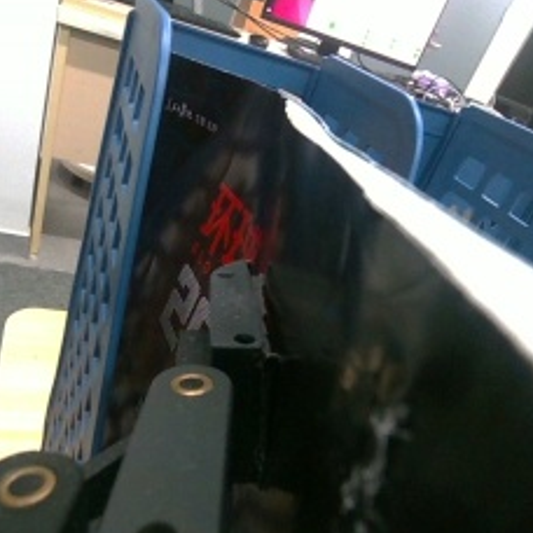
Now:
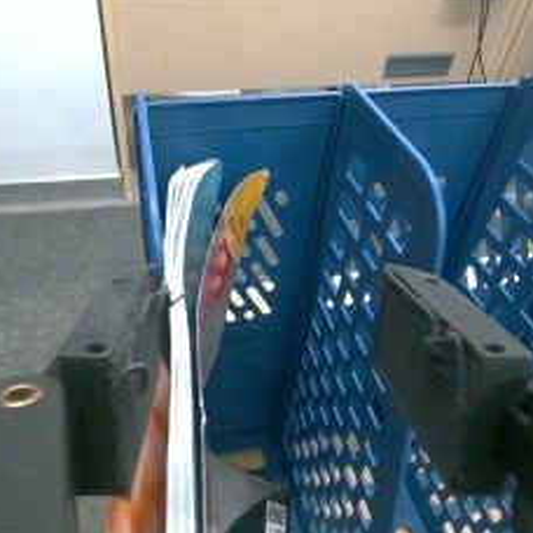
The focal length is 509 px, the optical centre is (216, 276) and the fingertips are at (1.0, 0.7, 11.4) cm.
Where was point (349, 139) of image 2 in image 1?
[322, 105]
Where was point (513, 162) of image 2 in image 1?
[449, 180]
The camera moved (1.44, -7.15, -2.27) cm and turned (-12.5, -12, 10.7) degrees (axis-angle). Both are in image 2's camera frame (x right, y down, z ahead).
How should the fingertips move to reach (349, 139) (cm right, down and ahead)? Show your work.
Same point in image 1: (322, 105)
Lens distortion: small
With the camera's turn undone = (322, 105) rotated by (12.5, 12, -10.7) degrees = (407, -80)
Parallax in y = -80 - 139 = -219 px
Pixels from centre = -80 - 276 = -356 px
Depth = (focal length * move down - pixels from centre * move ahead) / parallax = (509 * (-7.15) - (-356) * (-2.27)) / (-219) = (-3639.35 - 808.12) / (-219) = -4447.47 / (-219) = 20.3 cm
Right of the camera = (x - centre x) * depth / focal length = (349 - 216) * 20.3 / 509 = 5.3 cm
Down from the camera = (y - centre y) * depth / focal length = (139 - 276) * 20.3 / 509 = -5.5 cm
Offset = (right, down, depth) - fingertips = (5.3, -5.5, 20.3) - (1.0, 0.7, 11.4) = (4.3, -6.2, 8.9) cm
Between the fingers? no
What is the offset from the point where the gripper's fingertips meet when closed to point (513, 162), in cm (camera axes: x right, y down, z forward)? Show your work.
Same point in image 1: (449, 180)
Lens distortion: small
With the camera's turn undone = (449, 180) rotated by (12.5, 12, -10.7) degrees = (582, -28)
Parallax in y = -28 - 162 = -190 px
Pixels from centre = -28 - 276 = -304 px
Depth = (focal length * move down - pixels from centre * move ahead) / parallax = (509 * (-7.15) - (-304) * (-2.27)) / (-190) = (-3639.35 - 690.08) / (-190) = -4329.43 / (-190) = 22.8 cm
Right of the camera = (x - centre x) * depth / focal length = (513 - 216) * 22.8 / 509 = 13.3 cm
Down from the camera = (y - centre y) * depth / focal length = (162 - 276) * 22.8 / 509 = -5.1 cm
Offset = (right, down, depth) - fingertips = (13.3, -5.1, 22.8) - (1.0, 0.7, 11.4) = (12.3, -5.8, 11.4) cm
Between the fingers? no
